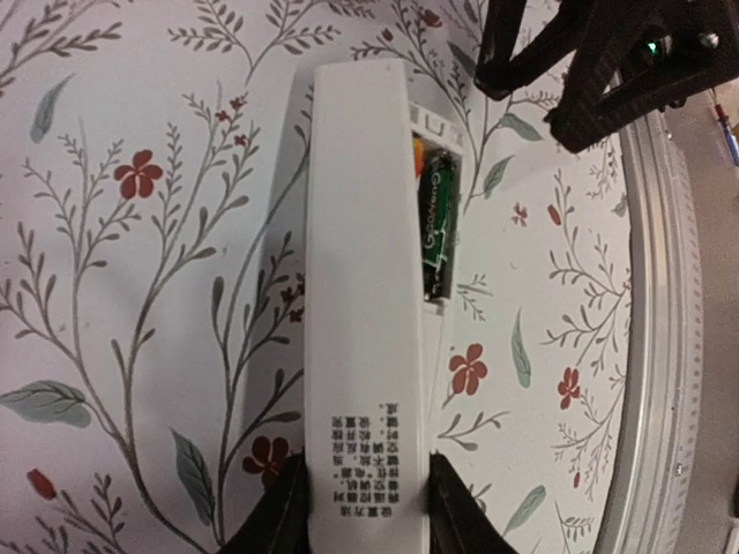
farther of the spot at pixel (497, 77) and the spot at pixel (338, 236)	the spot at pixel (497, 77)
range the spot at pixel (497, 77) to the spot at pixel (483, 481)	15.5 cm
farther item, the spot at pixel (483, 481) vs the spot at pixel (389, 375)	the spot at pixel (483, 481)
